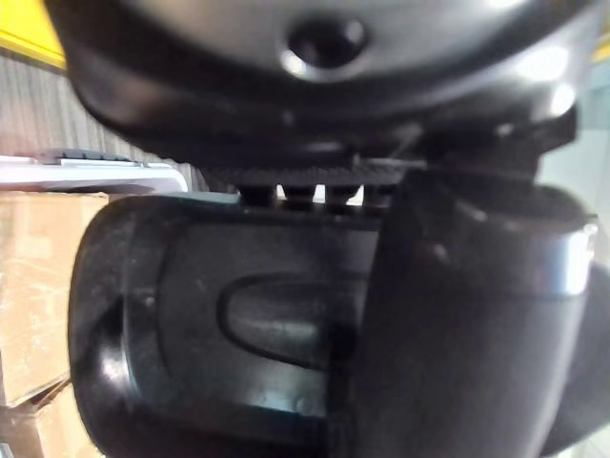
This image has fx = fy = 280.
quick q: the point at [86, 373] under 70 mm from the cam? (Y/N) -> N
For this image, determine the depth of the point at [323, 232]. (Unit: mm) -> 104
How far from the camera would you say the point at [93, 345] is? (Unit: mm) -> 114
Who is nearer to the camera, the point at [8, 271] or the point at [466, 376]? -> point at [466, 376]
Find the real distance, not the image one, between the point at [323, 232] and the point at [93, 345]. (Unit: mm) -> 103
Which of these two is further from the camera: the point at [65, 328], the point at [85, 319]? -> point at [65, 328]
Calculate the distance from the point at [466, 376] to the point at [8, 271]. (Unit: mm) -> 380
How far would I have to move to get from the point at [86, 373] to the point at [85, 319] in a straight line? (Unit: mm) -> 21
